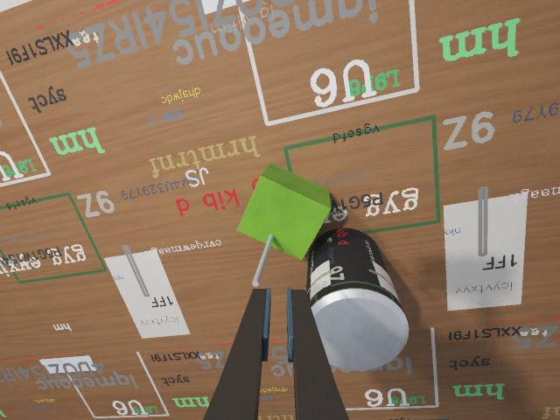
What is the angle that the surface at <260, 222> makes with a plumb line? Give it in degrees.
90
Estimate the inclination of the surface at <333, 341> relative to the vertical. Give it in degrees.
90
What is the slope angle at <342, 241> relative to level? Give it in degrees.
90
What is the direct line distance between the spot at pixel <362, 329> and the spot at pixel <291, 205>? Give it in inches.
4
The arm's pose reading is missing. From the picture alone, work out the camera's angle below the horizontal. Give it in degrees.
68
